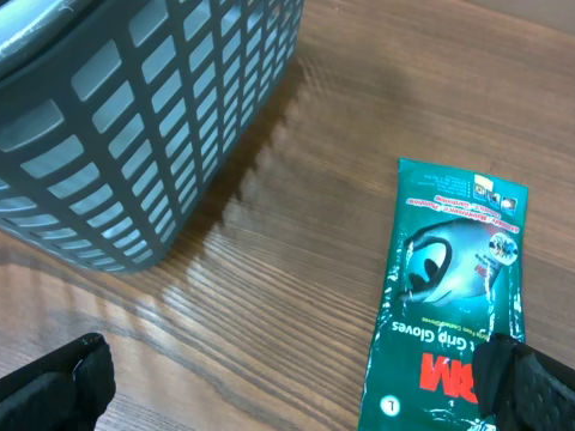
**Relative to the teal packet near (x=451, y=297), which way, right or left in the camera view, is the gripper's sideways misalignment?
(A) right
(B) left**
B

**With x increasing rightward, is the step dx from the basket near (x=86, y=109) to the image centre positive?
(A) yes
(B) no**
A

